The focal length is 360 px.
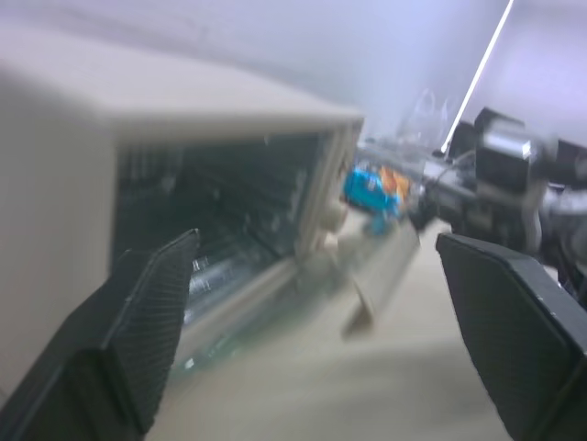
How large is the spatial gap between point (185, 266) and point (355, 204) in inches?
22.40

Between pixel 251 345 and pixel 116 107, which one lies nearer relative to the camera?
pixel 116 107

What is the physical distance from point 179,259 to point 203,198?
337mm

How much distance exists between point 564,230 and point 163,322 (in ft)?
1.057

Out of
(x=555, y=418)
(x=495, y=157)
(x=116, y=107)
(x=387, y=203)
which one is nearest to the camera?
(x=555, y=418)

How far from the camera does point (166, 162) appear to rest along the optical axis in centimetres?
39.7

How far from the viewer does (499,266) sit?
7.3cm

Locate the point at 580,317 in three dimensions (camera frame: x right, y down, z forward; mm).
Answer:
(49, 16, 61)

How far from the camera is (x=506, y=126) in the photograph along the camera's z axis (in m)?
0.264

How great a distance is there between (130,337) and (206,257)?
267mm

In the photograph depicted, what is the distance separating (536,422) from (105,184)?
0.474 ft

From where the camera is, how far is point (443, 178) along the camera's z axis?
30.5cm

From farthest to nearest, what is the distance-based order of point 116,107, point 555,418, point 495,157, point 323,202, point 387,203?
point 387,203 → point 323,202 → point 495,157 → point 116,107 → point 555,418

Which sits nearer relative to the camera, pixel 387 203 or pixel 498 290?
pixel 498 290

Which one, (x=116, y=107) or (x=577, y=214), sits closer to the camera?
(x=116, y=107)

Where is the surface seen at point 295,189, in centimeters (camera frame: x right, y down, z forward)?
(0.2, -3.4, 38.3)

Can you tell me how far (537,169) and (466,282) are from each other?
0.222 m

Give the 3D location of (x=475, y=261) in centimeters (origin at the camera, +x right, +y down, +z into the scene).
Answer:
(4.1, 0.9, 8.2)

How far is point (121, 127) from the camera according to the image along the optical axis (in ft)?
0.442

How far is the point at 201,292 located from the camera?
0.276 metres

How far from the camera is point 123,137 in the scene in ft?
0.447

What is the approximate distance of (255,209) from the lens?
16.13 inches

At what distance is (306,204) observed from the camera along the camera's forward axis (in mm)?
380
